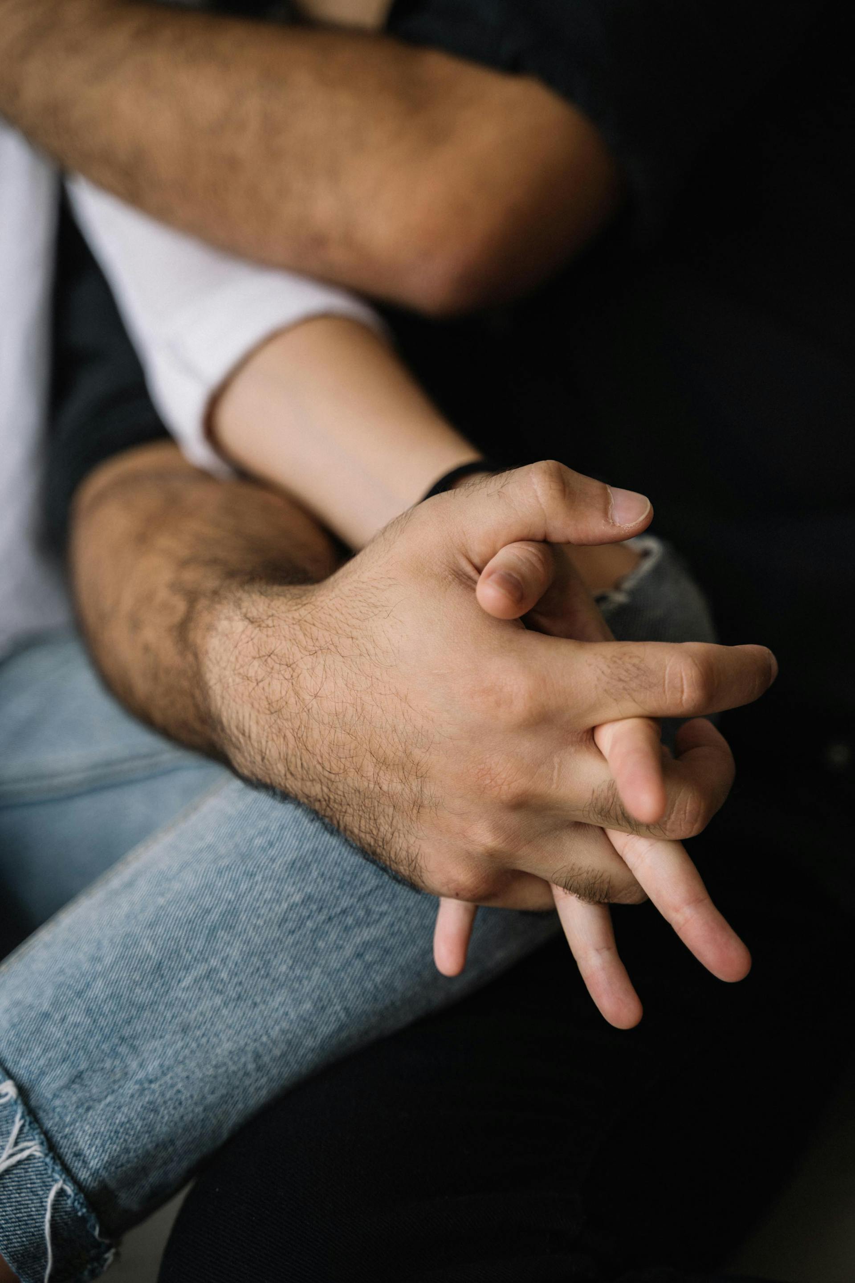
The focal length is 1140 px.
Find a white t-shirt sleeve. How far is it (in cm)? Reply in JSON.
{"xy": [194, 309], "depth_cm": 45.9}
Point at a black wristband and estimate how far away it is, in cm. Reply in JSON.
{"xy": [459, 476], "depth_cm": 36.3}
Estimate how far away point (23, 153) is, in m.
0.537
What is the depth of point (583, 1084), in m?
0.370
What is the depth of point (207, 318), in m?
0.453
